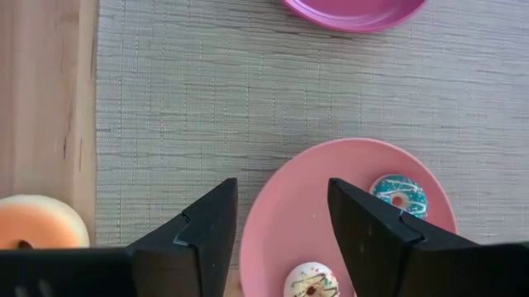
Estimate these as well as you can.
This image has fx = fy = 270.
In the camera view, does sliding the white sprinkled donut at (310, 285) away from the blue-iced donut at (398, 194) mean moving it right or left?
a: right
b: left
b
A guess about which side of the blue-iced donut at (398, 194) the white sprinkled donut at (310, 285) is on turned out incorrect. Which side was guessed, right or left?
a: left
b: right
b
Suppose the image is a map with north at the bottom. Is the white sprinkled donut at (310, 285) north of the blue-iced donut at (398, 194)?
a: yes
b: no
a
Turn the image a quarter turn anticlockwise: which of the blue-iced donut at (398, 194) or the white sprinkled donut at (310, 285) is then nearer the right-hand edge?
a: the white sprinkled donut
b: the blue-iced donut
a
